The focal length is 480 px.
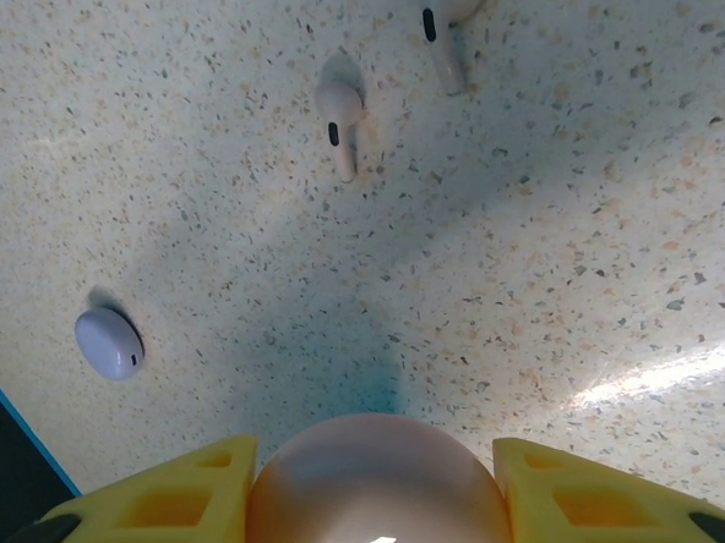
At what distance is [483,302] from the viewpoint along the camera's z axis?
163 millimetres

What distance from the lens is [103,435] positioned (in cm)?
41.8

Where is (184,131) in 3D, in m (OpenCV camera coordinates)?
(-0.076, -0.060, 0.208)

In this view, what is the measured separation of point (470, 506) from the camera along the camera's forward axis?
0.248ft

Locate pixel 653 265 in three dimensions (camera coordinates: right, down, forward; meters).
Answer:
(0.080, -0.002, 0.129)

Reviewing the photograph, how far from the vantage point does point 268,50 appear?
0.169 metres

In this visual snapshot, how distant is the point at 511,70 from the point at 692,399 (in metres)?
0.109

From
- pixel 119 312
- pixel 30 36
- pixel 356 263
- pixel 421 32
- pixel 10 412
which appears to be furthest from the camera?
pixel 10 412

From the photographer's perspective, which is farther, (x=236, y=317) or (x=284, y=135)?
(x=236, y=317)

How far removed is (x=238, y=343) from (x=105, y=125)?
0.408 ft

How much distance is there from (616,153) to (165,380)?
0.289 m

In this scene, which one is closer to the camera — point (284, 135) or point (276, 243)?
point (284, 135)

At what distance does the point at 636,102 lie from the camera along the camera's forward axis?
4.61 inches

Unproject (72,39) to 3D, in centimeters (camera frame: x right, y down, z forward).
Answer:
(-13.2, -10.6, 22.2)

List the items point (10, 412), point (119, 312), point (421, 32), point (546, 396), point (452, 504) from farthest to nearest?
point (10, 412), point (119, 312), point (546, 396), point (421, 32), point (452, 504)

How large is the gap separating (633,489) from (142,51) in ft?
0.734

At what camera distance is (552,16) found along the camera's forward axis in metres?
0.120

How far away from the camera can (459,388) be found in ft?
0.600

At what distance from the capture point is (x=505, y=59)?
5.10 inches

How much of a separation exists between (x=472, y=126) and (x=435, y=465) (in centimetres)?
10.0

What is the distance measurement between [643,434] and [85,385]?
1.313ft

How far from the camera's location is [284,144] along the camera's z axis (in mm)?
181

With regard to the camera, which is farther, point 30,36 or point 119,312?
point 119,312
